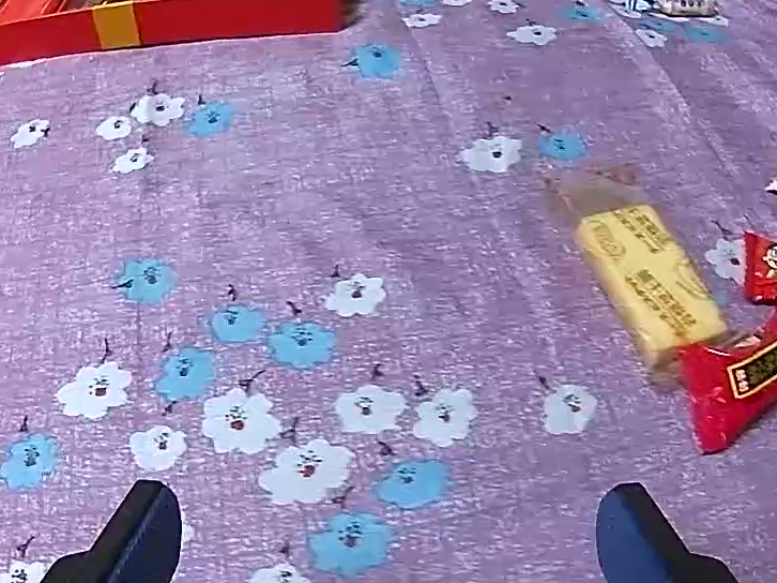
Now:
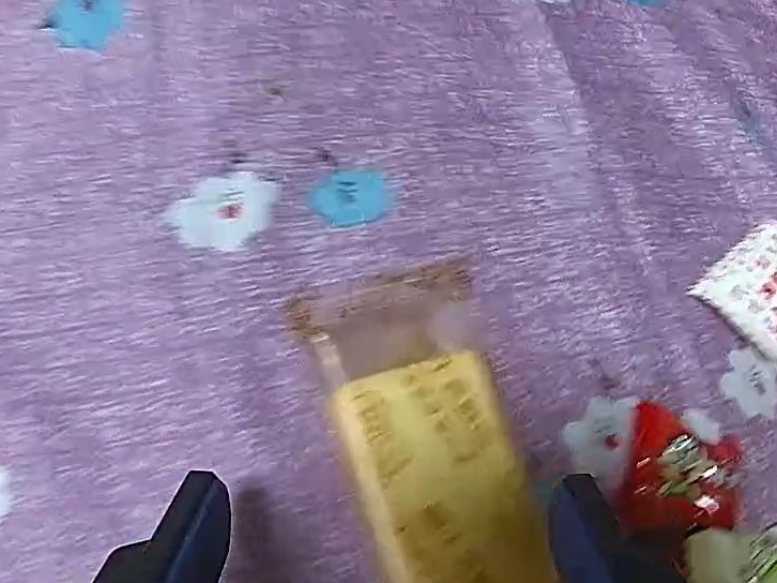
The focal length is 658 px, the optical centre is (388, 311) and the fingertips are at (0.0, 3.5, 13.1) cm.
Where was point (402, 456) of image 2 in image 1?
[621, 248]
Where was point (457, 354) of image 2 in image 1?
[639, 205]
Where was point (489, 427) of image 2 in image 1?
[665, 236]
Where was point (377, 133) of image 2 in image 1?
[568, 116]
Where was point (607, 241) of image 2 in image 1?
[710, 164]
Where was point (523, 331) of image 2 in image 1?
[670, 208]
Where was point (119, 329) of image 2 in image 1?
[442, 209]
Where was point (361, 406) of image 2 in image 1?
[593, 226]
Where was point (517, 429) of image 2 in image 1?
[679, 245]
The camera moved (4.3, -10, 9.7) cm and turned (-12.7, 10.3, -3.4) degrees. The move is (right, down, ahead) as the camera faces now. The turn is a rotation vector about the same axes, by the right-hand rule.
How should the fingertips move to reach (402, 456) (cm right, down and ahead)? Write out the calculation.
In image 1: (621, 248)
Lens distortion: small
With the camera's turn undone = (621, 248) rotated by (12.7, -10.3, 3.4) degrees = (509, 112)
Disparity in y = 112 − 456 = -344 px
Pixels from centre = 112 − 311 = -199 px
Depth = (focal length × move down − pixels from centre × move ahead) / disparity = (658 × (-10) − (-199) × 9.7) / (-344) = (-6580 − (-1930.3)) / (-344) = -4649.7 / (-344) = 13.5 cm
Right of the camera = (x − centre x) × depth / focal length = (402 − 388) × 13.5 / 658 = 0.3 cm
Down from the camera = (y − centre y) × depth / focal length = (456 − 311) × 13.5 / 658 = 3.0 cm
Offset = (right, down, depth) − fingertips = (0.3, 3.0, 13.5) − (0.0, 3.5, 13.1) = (0.3, -0.5, 0.4) cm
Between the fingers? maybe
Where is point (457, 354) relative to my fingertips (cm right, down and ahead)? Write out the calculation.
In image 1: (639, 205)
Lens distortion: large, but it has little effect on this depth
With the camera's turn undone = (639, 205) rotated by (12.7, -10.3, 3.4) degrees = (531, 69)
Disparity in y = 69 − 354 = -285 px
Pixels from centre = 69 − 311 = -242 px
Depth = (focal length × move down − pixels from centre × move ahead) / disparity = (658 × (-10) − (-242) × 9.7) / (-285) = (-6580 − (-2347.4)) / (-285) = -4232.6 / (-285) = 14.9 cm
Right of the camera = (x − centre x) × depth / focal length = (457 − 388) × 14.9 / 658 = 1.6 cm
Down from the camera = (y − centre y) × depth / focal length = (354 − 311) × 14.9 / 658 = 1.0 cm
Offset = (right, down, depth) − fingertips = (1.6, 1.0, 14.9) − (0.0, 3.5, 13.1) = (1.6, -2.5, 1.8) cm
Between the fingers? no
